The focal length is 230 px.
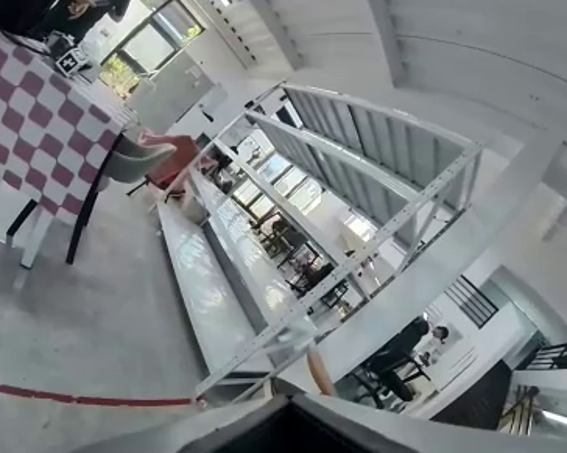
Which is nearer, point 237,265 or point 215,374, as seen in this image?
point 215,374

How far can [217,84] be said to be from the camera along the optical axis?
498.3 cm

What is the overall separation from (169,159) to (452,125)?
288.9 centimetres

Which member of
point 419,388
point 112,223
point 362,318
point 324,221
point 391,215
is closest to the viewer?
point 362,318

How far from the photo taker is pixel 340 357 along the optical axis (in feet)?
4.087

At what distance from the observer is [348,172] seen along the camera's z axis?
1623mm

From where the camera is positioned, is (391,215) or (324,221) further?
(324,221)

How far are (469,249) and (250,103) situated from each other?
8.004ft

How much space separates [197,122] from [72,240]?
190.00 inches

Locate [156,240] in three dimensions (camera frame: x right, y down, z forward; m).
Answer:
(-1.245, 0.100, 2.152)

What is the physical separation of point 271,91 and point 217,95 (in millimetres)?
3266

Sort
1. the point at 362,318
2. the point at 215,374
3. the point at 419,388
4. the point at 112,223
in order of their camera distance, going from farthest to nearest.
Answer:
1. the point at 419,388
2. the point at 112,223
3. the point at 362,318
4. the point at 215,374

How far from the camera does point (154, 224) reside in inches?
93.46

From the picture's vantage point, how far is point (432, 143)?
4.317ft

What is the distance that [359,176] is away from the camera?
151.6 cm

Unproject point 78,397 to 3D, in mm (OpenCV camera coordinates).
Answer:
(-809, 610, 569)

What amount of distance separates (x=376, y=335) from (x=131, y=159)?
1.627 meters

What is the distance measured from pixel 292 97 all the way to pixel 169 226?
1878 mm

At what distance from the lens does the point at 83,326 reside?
85.0cm

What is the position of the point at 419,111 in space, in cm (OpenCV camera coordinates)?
(138.5, -125.4, 221.4)

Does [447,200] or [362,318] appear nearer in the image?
[362,318]

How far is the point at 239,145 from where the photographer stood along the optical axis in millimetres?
6371

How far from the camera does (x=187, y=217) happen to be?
9.594 feet
